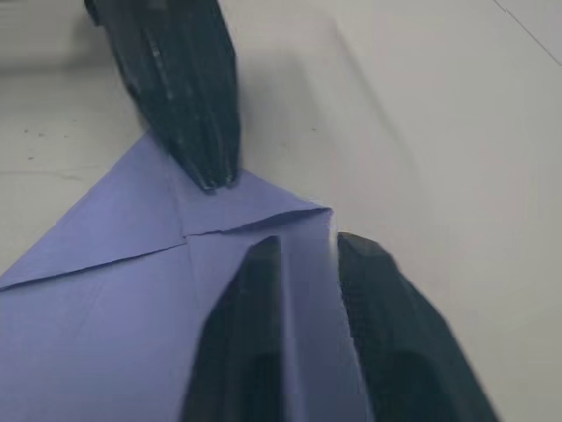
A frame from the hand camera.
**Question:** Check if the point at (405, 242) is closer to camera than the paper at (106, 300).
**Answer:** no

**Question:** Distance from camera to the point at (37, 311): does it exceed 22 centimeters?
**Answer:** no

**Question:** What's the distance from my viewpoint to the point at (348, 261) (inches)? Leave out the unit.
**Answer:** 3.3

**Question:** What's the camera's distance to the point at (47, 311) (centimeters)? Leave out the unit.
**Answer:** 8.9

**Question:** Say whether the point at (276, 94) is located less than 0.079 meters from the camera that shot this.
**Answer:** no

